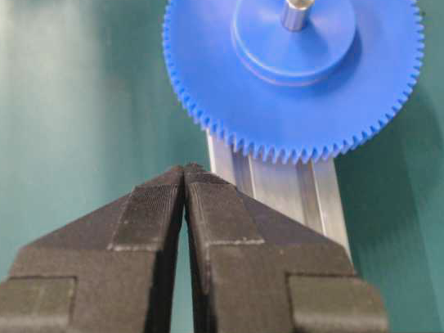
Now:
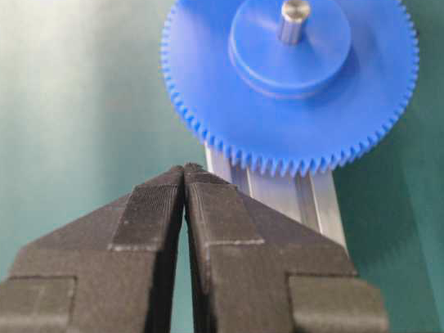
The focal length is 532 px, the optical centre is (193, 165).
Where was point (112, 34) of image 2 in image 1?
[111, 19]
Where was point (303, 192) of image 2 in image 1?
[305, 179]
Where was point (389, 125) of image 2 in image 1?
[392, 114]
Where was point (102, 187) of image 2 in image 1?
[103, 175]
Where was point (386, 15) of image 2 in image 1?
[390, 2]
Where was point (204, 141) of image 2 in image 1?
[206, 128]
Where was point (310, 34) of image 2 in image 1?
[314, 21]
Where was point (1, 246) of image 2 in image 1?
[2, 234]
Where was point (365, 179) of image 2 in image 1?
[366, 166]
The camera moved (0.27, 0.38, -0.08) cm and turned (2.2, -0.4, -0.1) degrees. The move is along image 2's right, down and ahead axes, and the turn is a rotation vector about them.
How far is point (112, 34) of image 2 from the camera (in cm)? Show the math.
Same point in image 1: (111, 19)
Lens distortion: small
Corrected for the turn = (111, 19) rotated by (-2.2, 0.4, 0.1) degrees = (116, 41)
Parallax in y = 41 - 34 = 7 px, too small to triangulate
Depth by eye ≈ 31.3 cm
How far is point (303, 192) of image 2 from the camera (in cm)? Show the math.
Same point in image 1: (305, 179)
Lens distortion: small
Corrected for the turn = (305, 179) rotated by (-2.2, 0.4, 0.1) degrees = (309, 200)
Parallax in y = 200 - 192 = 8 px, too small to triangulate
Depth by eye ≈ 25.6 cm
